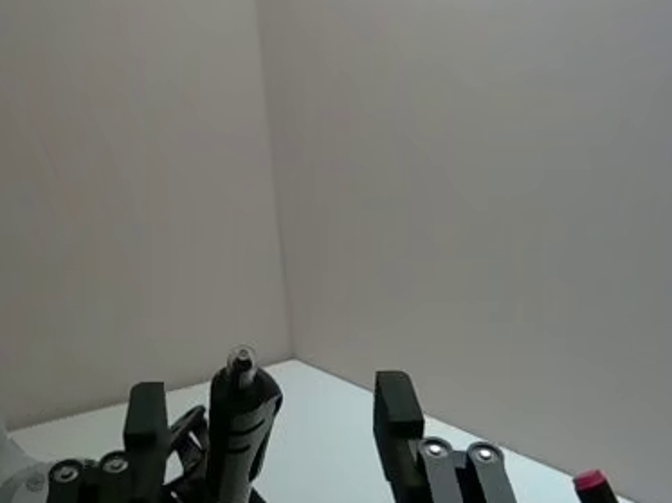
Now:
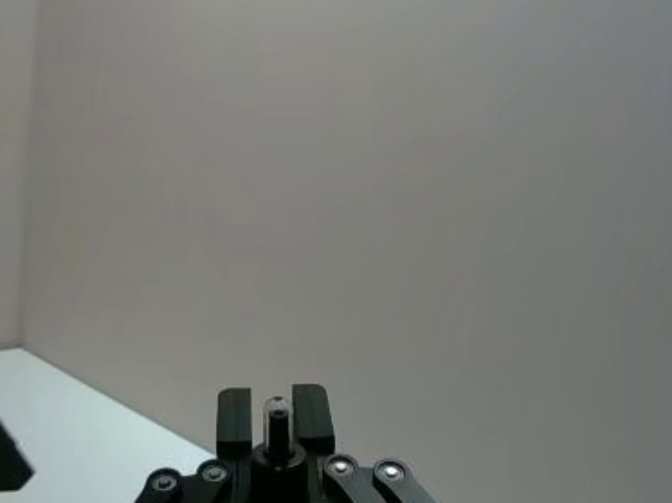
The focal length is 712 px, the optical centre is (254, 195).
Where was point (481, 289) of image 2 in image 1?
out of view
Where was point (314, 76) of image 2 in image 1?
[539, 44]
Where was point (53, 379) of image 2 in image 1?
[329, 385]
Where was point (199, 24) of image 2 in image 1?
[411, 20]
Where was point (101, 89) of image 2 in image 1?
[329, 104]
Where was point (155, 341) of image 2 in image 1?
[421, 338]
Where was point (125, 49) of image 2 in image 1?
[344, 61]
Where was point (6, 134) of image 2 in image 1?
[250, 163]
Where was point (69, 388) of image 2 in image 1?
[345, 392]
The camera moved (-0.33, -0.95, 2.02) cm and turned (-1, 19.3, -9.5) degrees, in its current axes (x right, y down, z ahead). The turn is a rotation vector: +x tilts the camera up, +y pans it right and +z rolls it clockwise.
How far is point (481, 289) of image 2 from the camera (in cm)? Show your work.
Match in image 1: out of view, so can't triangulate
Depth: about 51.2 cm
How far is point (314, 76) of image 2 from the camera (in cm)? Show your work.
Match in image 1: (539, 44)
Lens distortion: small
Corrected for the turn = (539, 44) rotated by (1, -19.3, 9.5) degrees = (307, 69)
Shift in x = 307 - 314 = -7 px, too small to triangulate
Depth: about 59.8 cm
